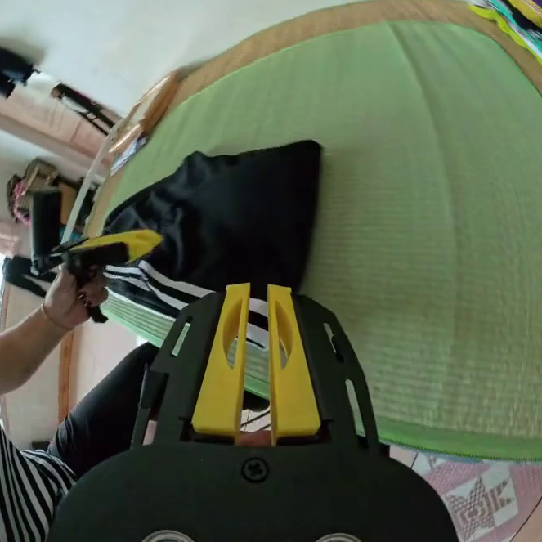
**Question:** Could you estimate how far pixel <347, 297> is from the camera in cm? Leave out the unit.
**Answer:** 20.9

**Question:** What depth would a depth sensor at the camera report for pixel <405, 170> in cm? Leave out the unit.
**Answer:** 21.3

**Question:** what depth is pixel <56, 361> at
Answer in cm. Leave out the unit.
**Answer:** 200.5

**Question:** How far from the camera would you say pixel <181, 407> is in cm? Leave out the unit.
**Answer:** 5.8

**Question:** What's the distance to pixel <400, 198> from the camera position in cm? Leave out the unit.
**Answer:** 21.0

